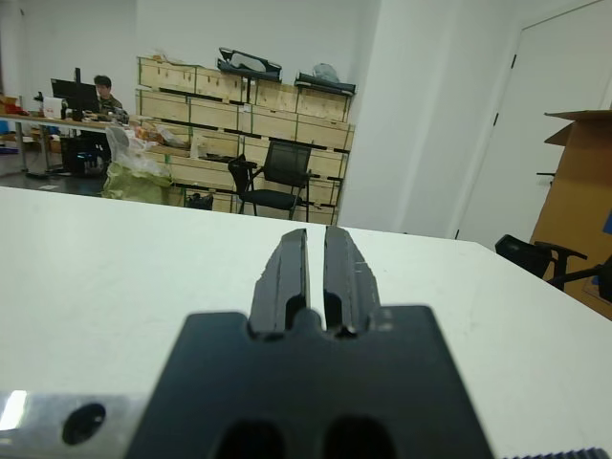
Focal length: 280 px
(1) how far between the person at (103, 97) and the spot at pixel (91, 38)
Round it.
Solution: 66 centimetres.
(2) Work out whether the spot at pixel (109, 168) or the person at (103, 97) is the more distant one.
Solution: The person at (103, 97).
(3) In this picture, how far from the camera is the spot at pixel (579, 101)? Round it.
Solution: 153 centimetres.
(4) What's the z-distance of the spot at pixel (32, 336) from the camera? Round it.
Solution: 21 centimetres.
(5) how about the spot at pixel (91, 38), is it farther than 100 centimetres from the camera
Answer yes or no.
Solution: Yes.
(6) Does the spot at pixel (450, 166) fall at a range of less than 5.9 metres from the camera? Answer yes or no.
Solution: Yes.
